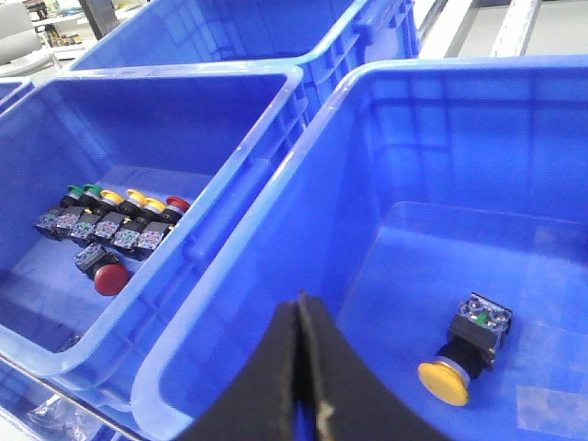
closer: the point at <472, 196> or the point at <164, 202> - The point at <472, 196>
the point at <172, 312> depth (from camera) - 29.6 cm
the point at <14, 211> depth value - 60.9 cm
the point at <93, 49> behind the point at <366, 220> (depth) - 26.2 cm
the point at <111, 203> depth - 58.6 cm
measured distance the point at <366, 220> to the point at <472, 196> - 9.6 cm
